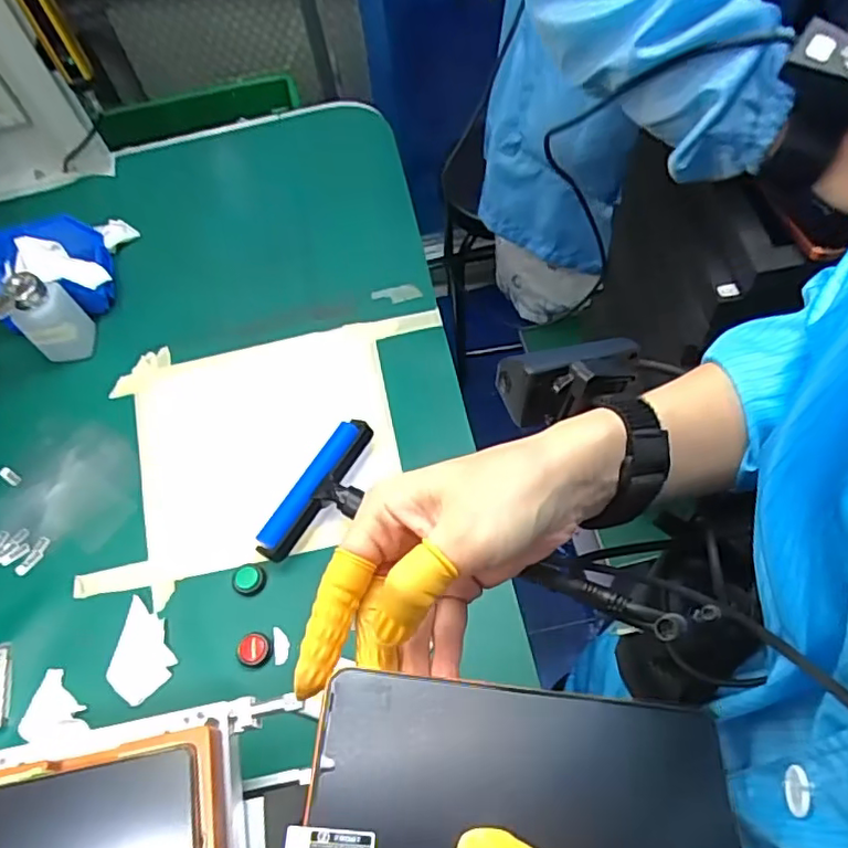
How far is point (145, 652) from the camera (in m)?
0.60
